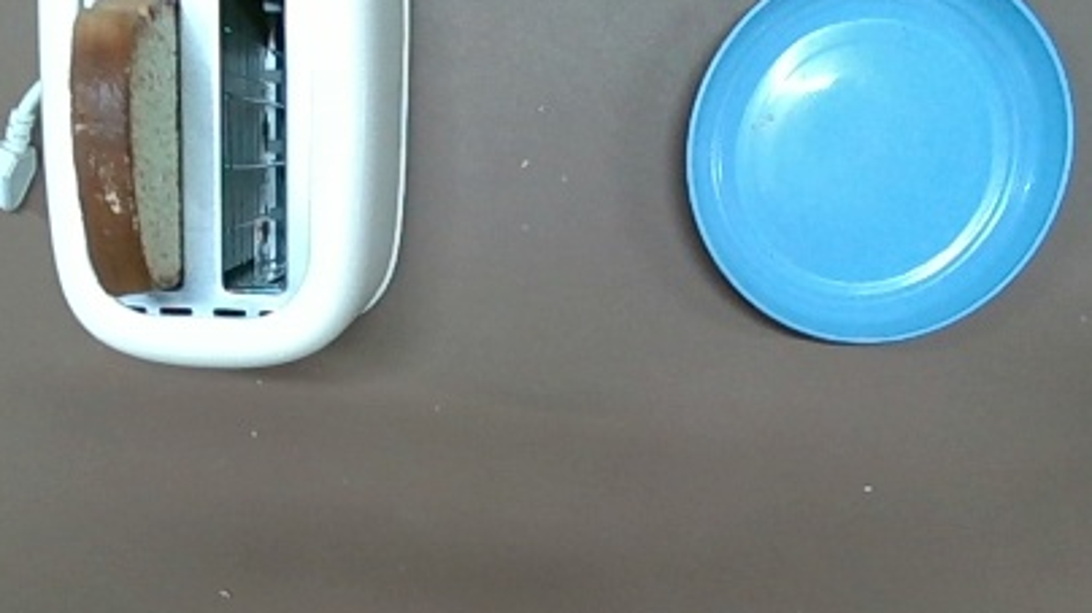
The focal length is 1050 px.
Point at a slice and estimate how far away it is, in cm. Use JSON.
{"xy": [122, 90], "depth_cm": 33.4}
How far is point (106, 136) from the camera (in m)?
0.34
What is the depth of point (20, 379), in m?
0.59
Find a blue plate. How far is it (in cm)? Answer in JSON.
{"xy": [879, 144], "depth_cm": 54.8}
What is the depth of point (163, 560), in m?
0.61
